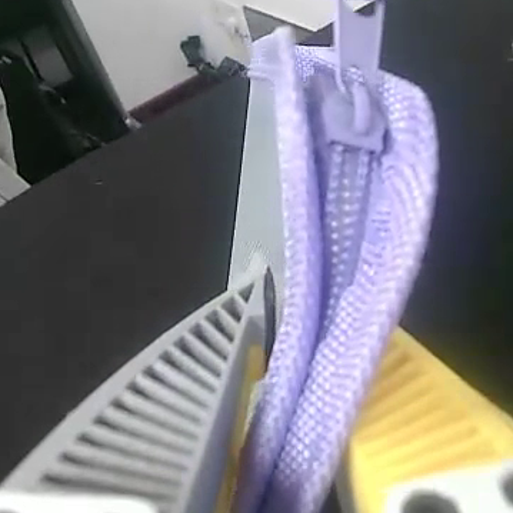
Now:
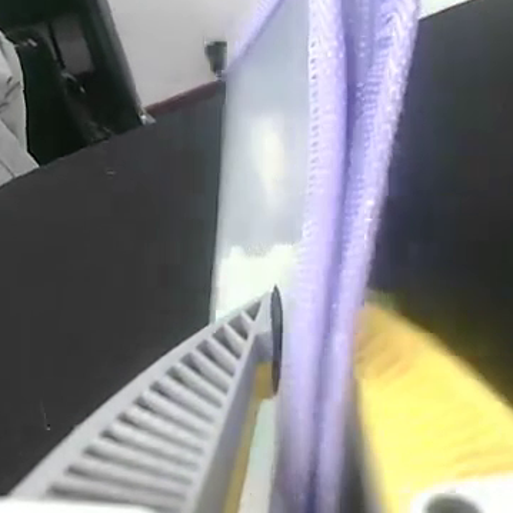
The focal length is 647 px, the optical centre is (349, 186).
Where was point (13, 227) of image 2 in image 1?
[11, 251]
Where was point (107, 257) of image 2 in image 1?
[105, 269]
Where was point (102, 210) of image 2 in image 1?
[94, 224]
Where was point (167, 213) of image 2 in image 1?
[157, 219]
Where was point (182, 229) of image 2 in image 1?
[172, 233]
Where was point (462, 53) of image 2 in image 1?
[424, 27]
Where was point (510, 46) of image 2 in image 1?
[471, 14]
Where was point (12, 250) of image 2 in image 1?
[13, 273]
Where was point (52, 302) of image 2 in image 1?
[58, 317]
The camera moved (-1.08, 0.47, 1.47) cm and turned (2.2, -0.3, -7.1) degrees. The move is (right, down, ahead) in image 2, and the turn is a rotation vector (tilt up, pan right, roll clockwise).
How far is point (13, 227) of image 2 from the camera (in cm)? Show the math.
Match in image 1: (11, 251)
Lens distortion: small
Corrected for the turn = (11, 251) rotated by (-2.2, 0.3, 7.1) degrees = (7, 234)
Shift in y = 234 - 227 = 7 px, too small to triangulate
Estimated depth ≈ 37.3 cm
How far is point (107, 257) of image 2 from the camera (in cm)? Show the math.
Match in image 1: (105, 269)
Lens distortion: small
Corrected for the turn = (105, 269) rotated by (-2.2, 0.3, 7.1) degrees = (98, 263)
Shift in x = 98 - 107 = -9 px, too small to triangulate
Estimated depth ≈ 35.0 cm
